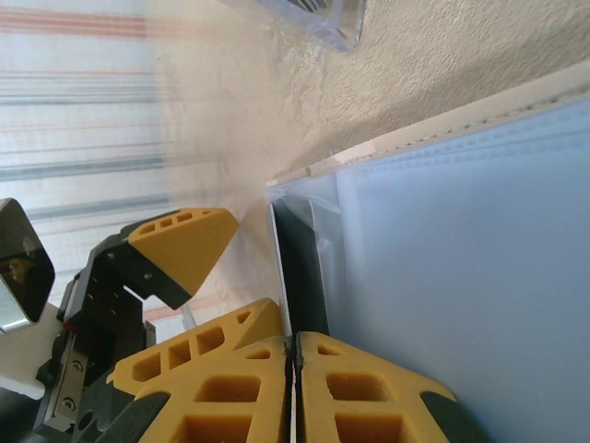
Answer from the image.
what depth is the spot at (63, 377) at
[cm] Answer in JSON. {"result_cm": 15.2}
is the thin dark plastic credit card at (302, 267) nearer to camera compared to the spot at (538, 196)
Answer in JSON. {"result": false}
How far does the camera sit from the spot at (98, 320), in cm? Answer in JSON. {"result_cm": 17.8}
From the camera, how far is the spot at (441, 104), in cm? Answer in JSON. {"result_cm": 7.7}
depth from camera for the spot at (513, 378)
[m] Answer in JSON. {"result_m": 0.062}
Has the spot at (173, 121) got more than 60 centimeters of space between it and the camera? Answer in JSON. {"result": false}
